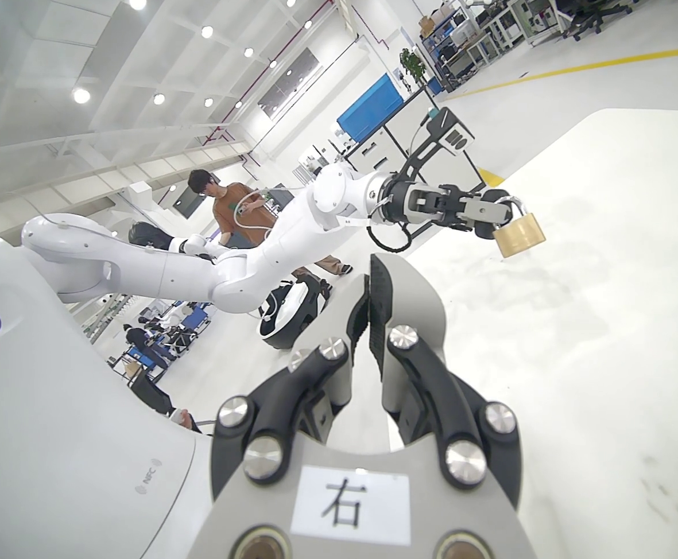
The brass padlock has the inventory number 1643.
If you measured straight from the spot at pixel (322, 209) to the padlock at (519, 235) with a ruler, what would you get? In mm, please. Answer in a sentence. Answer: distance from the spot at pixel (322, 209) to the padlock at (519, 235) is roughly 272 millimeters
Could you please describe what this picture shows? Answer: The picture shows a gripper in the foreground and a white robot arm holding a brass padlock beside a white surface, with people and equipment in a large, bright workspace behind them.
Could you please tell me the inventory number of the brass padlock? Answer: The brass padlock's inventory number is 1643.
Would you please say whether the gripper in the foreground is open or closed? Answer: The gripper in the foreground is closed or very nearly closed, with its fingertips almost together.
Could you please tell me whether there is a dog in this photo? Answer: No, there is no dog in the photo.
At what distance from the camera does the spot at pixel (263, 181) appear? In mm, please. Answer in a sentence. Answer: The distance between the lens and the spot at pixel (263, 181) is 6058 millimeters.
